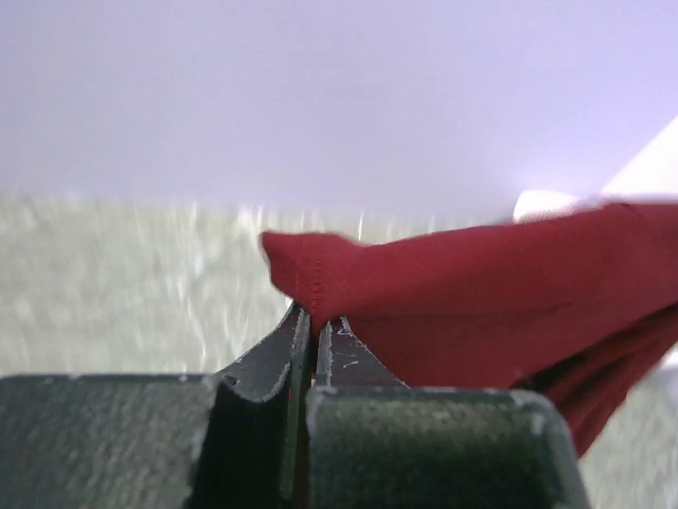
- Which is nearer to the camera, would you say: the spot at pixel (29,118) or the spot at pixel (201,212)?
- the spot at pixel (29,118)
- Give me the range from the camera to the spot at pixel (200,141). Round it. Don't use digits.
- fifty-six centimetres
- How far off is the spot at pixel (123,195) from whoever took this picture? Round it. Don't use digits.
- sixty centimetres
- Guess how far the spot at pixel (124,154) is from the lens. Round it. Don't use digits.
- fifty-five centimetres
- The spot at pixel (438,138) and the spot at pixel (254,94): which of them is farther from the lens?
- the spot at pixel (438,138)
